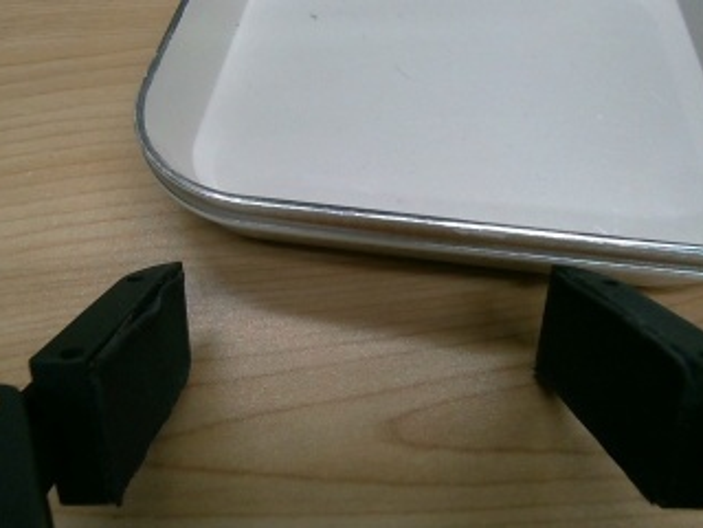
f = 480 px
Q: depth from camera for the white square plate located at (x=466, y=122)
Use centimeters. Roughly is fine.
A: 13 centimeters
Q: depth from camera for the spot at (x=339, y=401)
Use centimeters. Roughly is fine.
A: 10 centimeters
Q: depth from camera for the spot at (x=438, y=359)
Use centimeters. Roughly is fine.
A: 11 centimeters
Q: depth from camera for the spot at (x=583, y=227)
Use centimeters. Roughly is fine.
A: 12 centimeters
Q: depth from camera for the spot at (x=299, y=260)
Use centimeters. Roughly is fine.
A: 12 centimeters
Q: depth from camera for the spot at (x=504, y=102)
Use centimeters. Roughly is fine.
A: 14 centimeters
